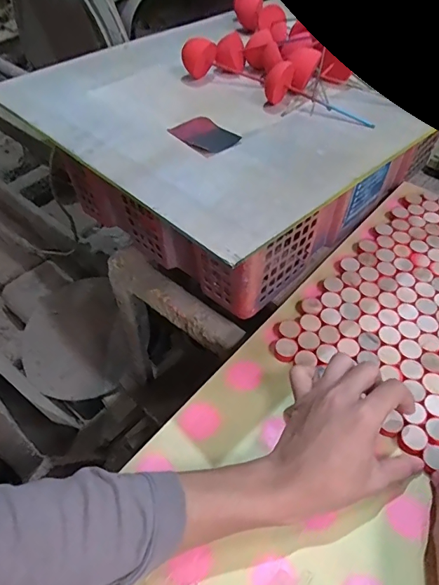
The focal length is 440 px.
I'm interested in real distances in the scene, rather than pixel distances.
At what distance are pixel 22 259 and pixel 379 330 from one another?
1134 millimetres

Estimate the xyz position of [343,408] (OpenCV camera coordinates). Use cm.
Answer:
(9.3, 8.7, 32.8)

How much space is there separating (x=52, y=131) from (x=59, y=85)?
0.320 feet

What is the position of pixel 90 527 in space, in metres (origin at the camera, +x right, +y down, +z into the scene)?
(-0.082, 0.149, 0.278)

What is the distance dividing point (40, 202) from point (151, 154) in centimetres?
120.4

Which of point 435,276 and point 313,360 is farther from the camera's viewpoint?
point 435,276

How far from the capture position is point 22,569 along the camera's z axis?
261 millimetres

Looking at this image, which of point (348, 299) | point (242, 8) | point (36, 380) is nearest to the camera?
point (348, 299)

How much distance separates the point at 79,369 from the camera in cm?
102.7

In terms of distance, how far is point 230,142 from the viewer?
1.267 feet

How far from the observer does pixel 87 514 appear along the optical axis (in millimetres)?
281

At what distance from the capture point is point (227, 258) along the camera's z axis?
0.286 m

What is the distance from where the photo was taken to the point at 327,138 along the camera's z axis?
15.29 inches

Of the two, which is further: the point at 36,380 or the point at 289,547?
the point at 36,380

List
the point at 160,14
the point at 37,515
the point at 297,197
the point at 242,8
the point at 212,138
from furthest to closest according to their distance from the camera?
the point at 160,14 → the point at 242,8 → the point at 212,138 → the point at 297,197 → the point at 37,515

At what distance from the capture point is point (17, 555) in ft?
0.859

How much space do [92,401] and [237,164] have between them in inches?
31.58

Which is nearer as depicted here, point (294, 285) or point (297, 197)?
point (297, 197)

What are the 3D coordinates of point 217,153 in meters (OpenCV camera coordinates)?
(-0.001, -0.117, 0.371)

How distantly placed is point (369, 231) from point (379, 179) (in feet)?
0.205

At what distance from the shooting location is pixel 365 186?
1.670 ft

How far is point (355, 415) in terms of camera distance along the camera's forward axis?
32.1 cm

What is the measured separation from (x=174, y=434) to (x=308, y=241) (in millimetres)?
241
